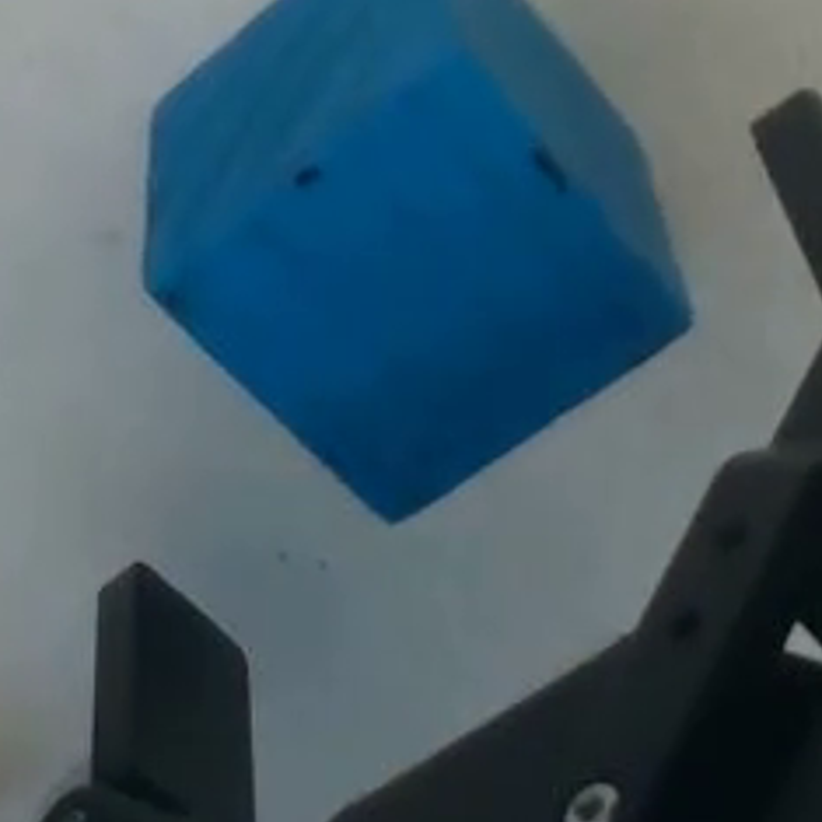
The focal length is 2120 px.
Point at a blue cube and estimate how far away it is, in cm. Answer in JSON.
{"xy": [404, 229], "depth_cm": 25.3}
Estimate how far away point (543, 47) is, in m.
0.275
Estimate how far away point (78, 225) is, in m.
0.309
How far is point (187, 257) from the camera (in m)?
0.258
